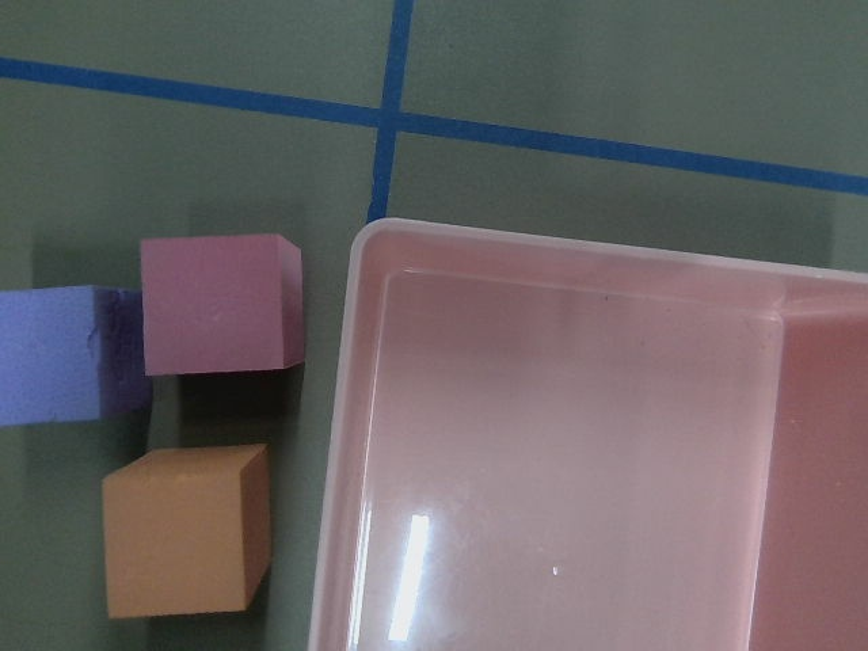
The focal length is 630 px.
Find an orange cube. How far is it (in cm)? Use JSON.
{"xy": [185, 511], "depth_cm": 27.2}
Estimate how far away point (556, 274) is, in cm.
31.3
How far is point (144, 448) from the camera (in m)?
0.332
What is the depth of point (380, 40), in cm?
33.8
